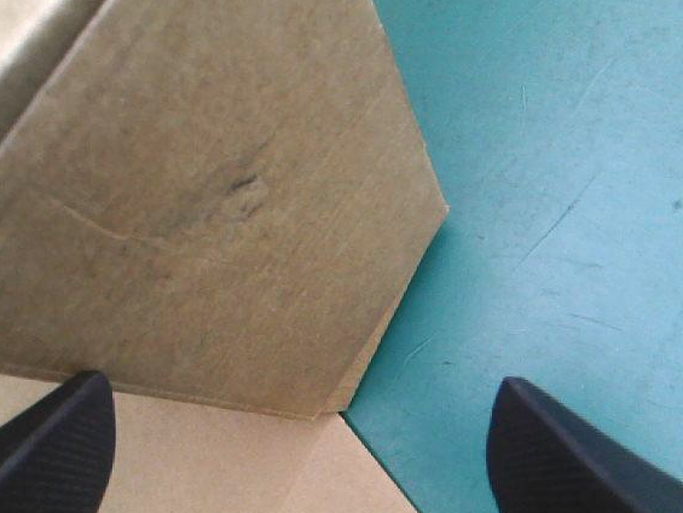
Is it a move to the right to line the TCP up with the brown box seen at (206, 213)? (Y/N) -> N
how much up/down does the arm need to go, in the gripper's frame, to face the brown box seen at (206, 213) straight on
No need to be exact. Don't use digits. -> thirty-eight millimetres up
